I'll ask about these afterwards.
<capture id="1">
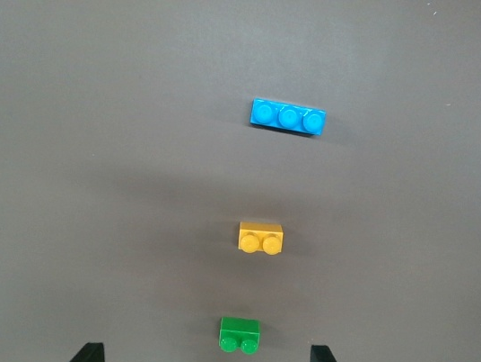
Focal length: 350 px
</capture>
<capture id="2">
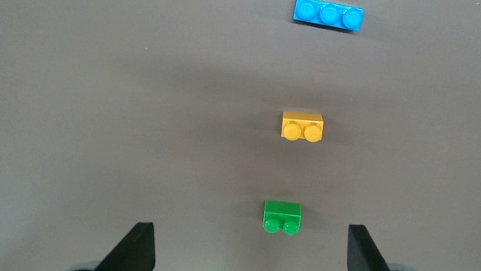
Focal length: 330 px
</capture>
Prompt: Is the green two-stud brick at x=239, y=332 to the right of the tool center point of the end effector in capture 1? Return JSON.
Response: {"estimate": true}

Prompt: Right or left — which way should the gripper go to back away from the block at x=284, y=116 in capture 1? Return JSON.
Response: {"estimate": "left"}

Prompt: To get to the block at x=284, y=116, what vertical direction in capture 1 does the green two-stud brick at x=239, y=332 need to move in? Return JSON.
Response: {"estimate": "up"}

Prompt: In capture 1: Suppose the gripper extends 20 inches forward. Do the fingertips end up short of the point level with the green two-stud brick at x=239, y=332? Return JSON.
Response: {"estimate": false}

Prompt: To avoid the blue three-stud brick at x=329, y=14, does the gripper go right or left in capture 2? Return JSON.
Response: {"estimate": "left"}

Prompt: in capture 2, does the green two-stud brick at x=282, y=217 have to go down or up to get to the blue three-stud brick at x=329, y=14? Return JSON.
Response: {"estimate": "up"}

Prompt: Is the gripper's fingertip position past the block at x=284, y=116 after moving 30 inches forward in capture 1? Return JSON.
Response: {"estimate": true}

